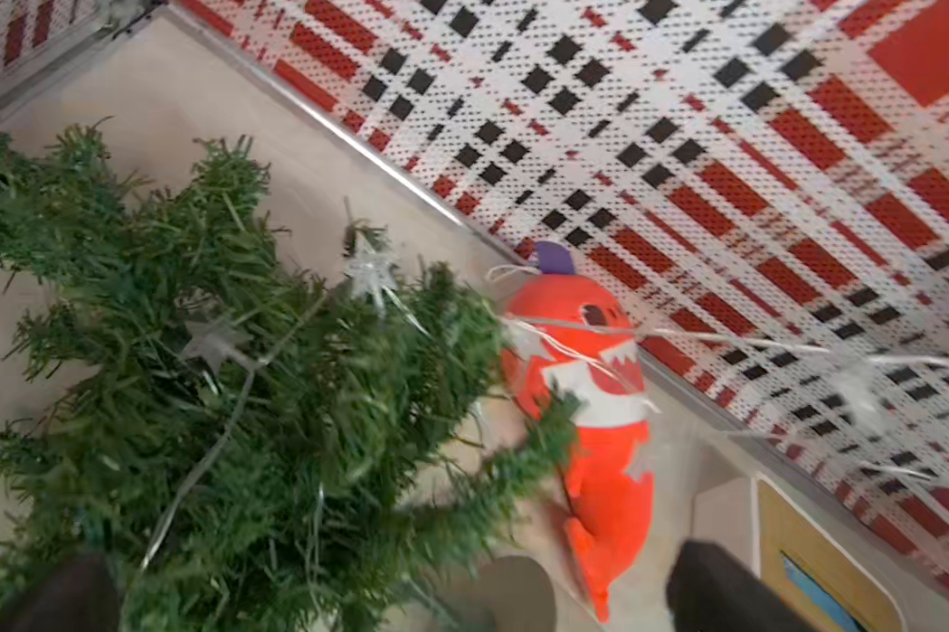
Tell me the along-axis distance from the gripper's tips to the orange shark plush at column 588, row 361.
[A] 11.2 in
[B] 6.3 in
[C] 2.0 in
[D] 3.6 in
[A] 11.2 in
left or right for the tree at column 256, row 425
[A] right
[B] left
[B] left
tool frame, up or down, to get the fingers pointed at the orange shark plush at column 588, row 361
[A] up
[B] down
[B] down
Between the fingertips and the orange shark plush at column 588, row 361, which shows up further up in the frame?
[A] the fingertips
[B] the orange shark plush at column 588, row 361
[B] the orange shark plush at column 588, row 361
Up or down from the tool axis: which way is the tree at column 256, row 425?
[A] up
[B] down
[B] down
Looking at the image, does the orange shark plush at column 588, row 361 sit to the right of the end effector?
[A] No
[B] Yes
[B] Yes
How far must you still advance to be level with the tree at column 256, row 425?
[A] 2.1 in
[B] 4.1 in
[B] 4.1 in
